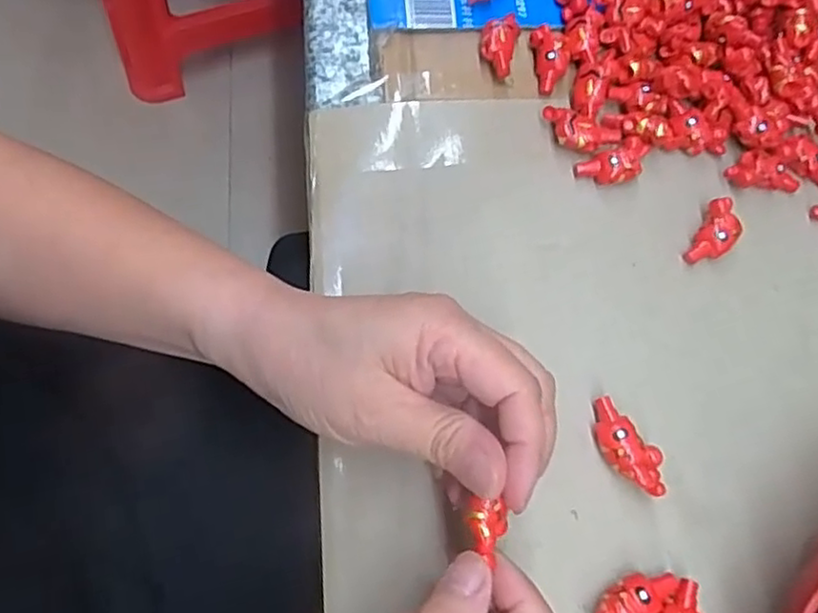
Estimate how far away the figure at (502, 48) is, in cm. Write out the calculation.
Opposite edges: (512, 14), (497, 80)
Physical size ~ 3.5 cm
Size in pixels = sqrt((512 - 497)**2 + (80 - 14)**2) = 68 px
Focal length ~ 670 px
Distance from the camera = focal length * physical size / size in pixels = 670 * 3.5 / 68 = 34.5 cm
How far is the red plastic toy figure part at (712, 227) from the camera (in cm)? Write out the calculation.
Opposite edges: (726, 196), (694, 264)
Physical size ~ 3.6 cm
Size in pixels = sqrt((726 - 694)**2 + (264 - 196)**2) = 75 px
Distance from the camera = focal length * physical size / size in pixels = 670 * 3.6 / 75 = 32.2 cm
